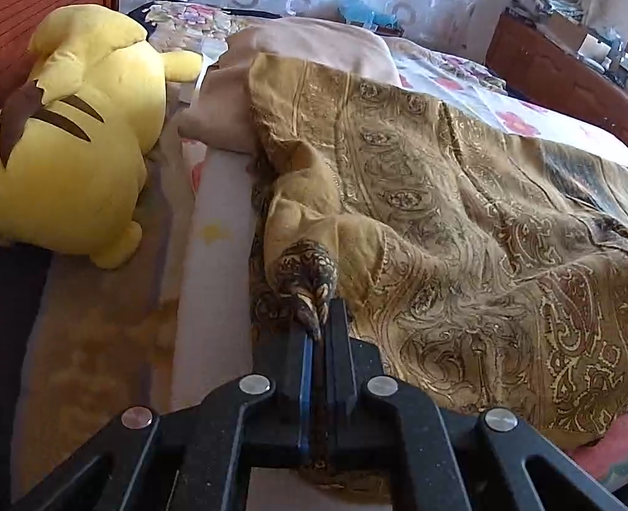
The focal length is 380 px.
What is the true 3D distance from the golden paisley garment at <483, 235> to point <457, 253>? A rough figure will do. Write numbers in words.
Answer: thirty millimetres
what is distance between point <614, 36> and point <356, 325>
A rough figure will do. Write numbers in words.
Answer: two thousand two hundred seventy-nine millimetres
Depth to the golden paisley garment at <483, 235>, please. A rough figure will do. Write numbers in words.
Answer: two hundred six millimetres
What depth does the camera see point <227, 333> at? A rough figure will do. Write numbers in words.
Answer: one hundred sixty-eight millimetres
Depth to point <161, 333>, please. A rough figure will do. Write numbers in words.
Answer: four hundred two millimetres
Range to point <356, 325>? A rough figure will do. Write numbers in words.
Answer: one hundred fifty-seven millimetres
